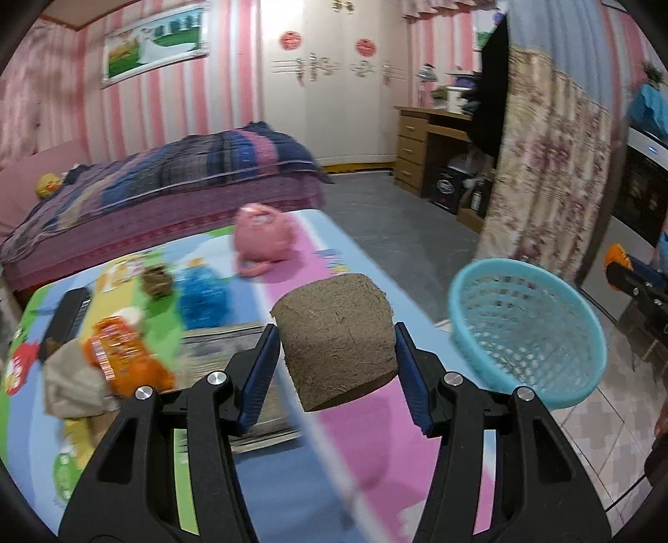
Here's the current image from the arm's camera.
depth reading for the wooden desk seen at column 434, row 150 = 177.3 cm
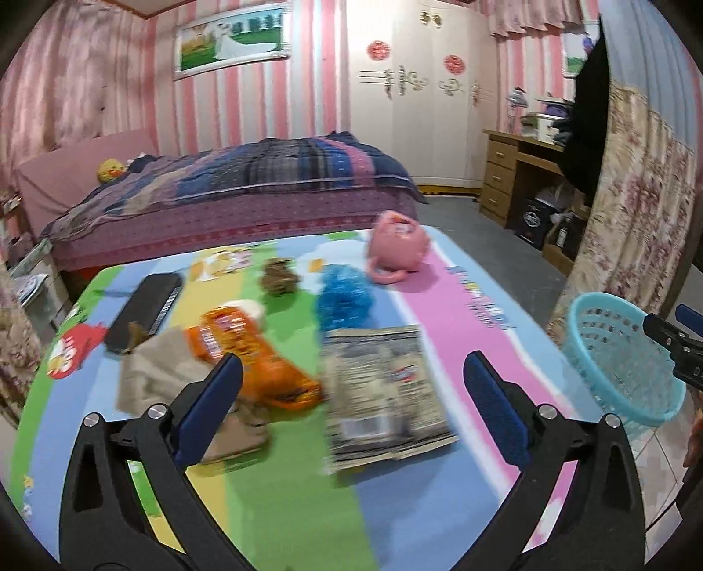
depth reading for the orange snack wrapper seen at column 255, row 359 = 22.4 cm
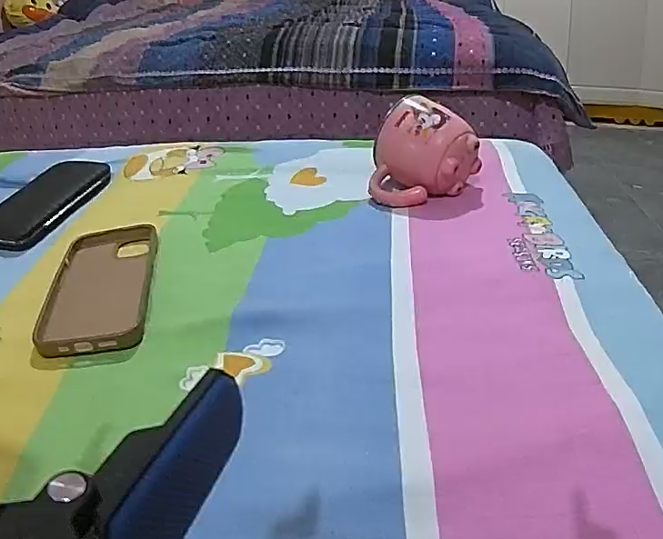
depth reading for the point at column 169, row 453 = 9.1 cm
